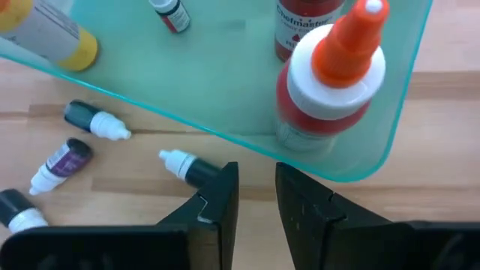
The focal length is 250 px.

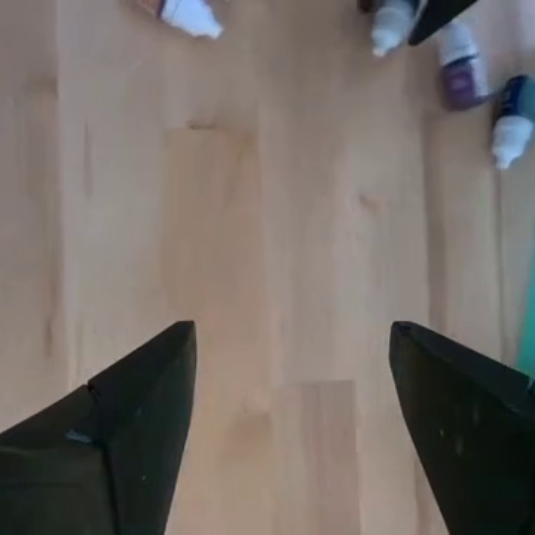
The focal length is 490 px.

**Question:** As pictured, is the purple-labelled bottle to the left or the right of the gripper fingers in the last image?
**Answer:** Right.

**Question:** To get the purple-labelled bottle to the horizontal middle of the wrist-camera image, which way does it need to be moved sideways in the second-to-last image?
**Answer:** Right.

